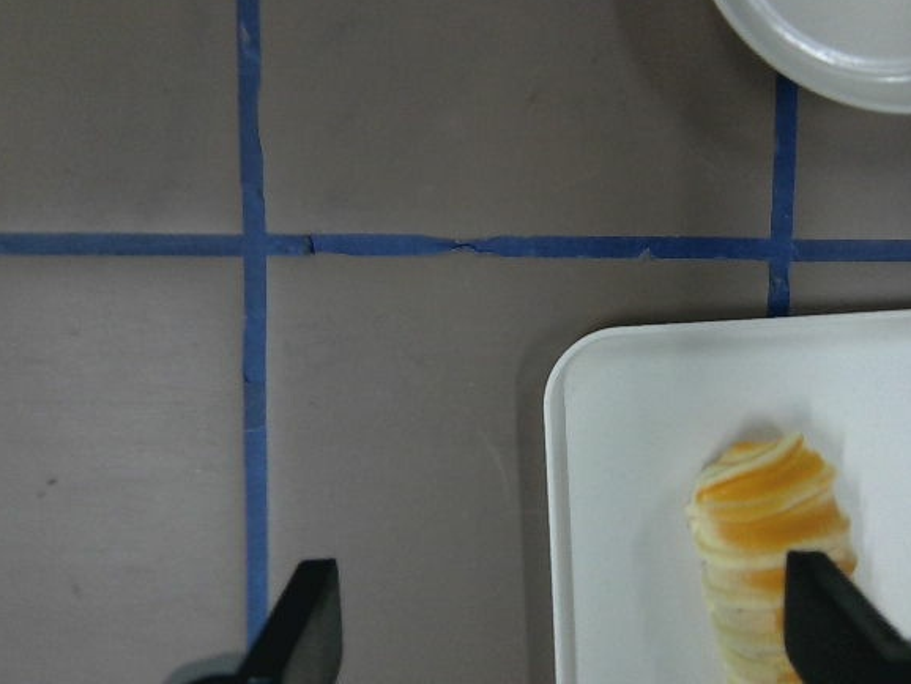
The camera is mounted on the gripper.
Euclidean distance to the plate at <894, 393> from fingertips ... 246 mm
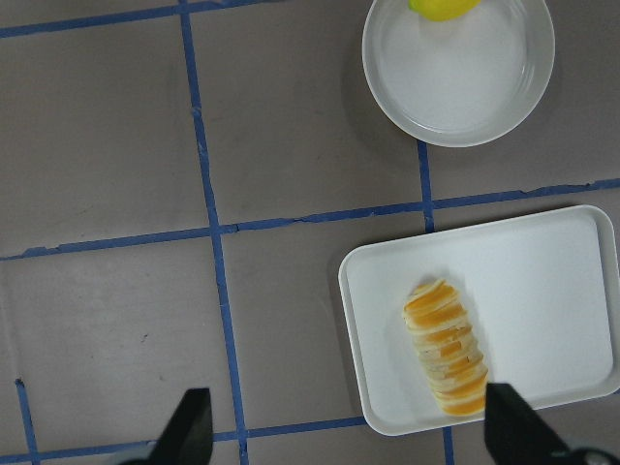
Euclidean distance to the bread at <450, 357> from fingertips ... 343 mm
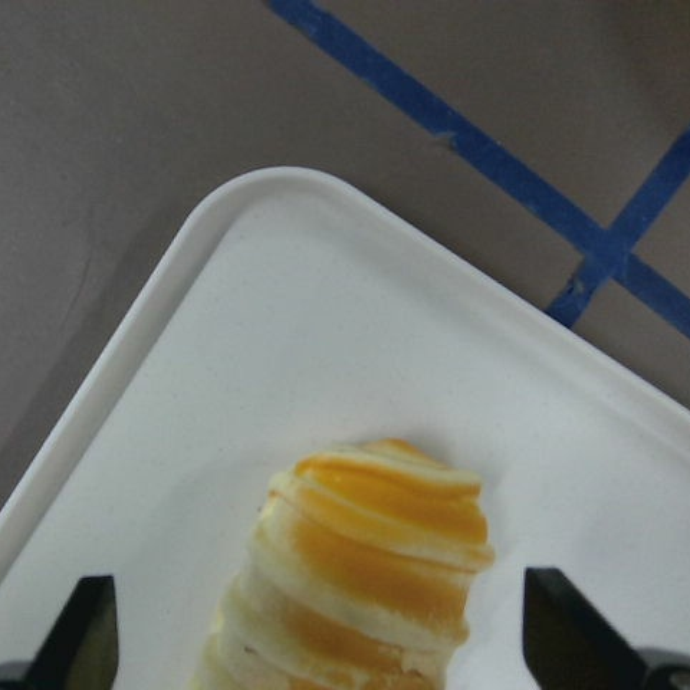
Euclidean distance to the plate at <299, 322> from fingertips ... 79 mm
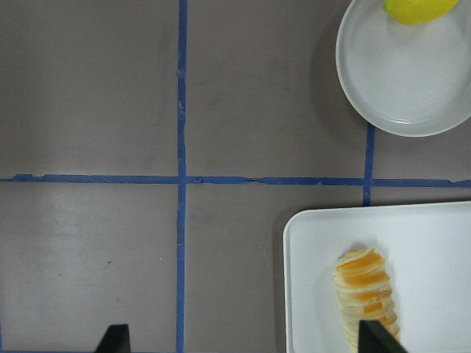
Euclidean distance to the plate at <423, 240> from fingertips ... 418 mm
